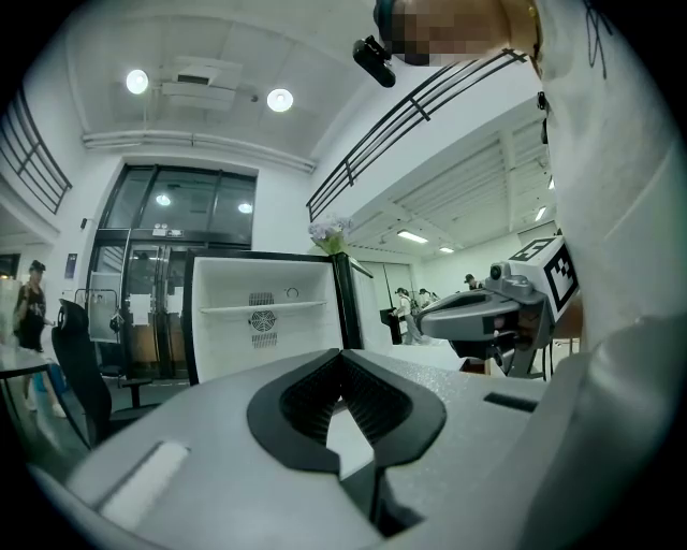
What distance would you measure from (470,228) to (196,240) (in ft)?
21.135

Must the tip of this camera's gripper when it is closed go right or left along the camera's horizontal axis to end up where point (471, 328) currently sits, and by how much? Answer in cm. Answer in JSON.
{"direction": "right", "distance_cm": 11.6}

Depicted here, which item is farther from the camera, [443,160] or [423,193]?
[423,193]

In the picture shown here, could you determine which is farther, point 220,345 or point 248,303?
point 248,303

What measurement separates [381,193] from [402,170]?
1.365 ft

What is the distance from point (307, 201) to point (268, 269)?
3.885 meters

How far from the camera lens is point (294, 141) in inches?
128.95

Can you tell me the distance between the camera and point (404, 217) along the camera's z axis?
2.863 meters

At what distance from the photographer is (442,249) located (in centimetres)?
518.5

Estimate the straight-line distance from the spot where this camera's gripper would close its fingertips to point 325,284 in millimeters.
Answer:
419

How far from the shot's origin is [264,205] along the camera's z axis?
3.183m

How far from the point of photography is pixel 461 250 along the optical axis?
5.111m

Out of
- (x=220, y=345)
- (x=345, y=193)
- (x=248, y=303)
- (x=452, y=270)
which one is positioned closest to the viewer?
(x=220, y=345)

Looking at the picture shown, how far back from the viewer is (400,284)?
18.827 feet

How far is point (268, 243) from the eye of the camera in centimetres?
308.2

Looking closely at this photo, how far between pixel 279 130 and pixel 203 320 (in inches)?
176.24

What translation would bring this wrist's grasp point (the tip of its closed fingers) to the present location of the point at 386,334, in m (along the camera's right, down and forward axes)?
(0.205, 0.242, 0.622)

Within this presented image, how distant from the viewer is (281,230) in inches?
129.90

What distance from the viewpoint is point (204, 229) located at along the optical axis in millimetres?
2583

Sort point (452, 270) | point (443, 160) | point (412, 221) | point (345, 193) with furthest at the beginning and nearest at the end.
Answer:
1. point (452, 270)
2. point (412, 221)
3. point (345, 193)
4. point (443, 160)

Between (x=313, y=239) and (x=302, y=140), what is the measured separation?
4.309m

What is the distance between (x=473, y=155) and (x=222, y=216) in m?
4.497

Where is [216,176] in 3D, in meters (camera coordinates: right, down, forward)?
(-2.922, -2.238, 2.861)

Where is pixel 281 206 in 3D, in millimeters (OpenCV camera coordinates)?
(-1380, -1512, 3415)

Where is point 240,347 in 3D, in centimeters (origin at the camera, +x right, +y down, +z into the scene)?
(-34.1, 25.1, 46.6)

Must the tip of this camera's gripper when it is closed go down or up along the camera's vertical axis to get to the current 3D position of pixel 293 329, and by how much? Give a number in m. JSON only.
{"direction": "down", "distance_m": 0.161}

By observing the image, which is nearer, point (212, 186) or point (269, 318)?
point (269, 318)
